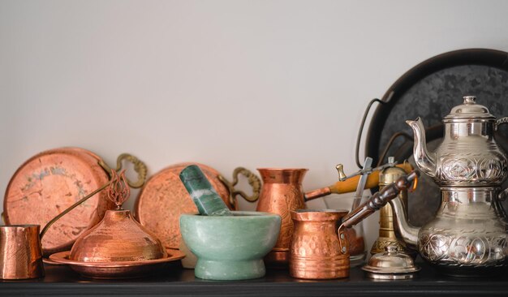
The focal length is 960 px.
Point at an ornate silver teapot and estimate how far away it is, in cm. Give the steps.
Position in the image: (462, 195)
Opposite edges: (460, 274), (467, 96)
Apparent span = sqrt((467 - 460)^2 + (274 - 96)^2) = 178 px
True span ≈ 24.4 cm
Distance from the camera = focal length * true span / apparent span = 960 * 24.4 / 178 = 131.6 cm
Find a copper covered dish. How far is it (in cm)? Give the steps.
Position in the image: (116, 244)
Opposite edges: (49, 257), (181, 252)
Apparent span = sqrt((181 - 49)^2 + (257 - 252)^2) = 132 px
True span ≈ 18.2 cm
Distance from the camera = focal length * true span / apparent span = 960 * 18.2 / 132 = 132.4 cm
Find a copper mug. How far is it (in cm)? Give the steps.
Position in the image: (331, 239)
Opposite edges: (290, 270), (415, 171)
Apparent span = sqrt((415 - 290)^2 + (270 - 171)^2) = 159 px
True span ≈ 21.8 cm
Distance from the camera = focal length * true span / apparent span = 960 * 21.8 / 159 = 131.6 cm
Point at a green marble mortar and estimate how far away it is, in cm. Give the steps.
Position in the image: (230, 243)
Opposite edges: (187, 246), (276, 240)
Apparent span = sqrt((276 - 187)^2 + (246 - 240)^2) = 89 px
True span ≈ 12.0 cm
Distance from the camera = focal length * true span / apparent span = 960 * 12.0 / 89 = 129.4 cm
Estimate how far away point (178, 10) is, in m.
1.553
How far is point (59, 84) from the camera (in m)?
1.560
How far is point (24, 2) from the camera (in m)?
1.563
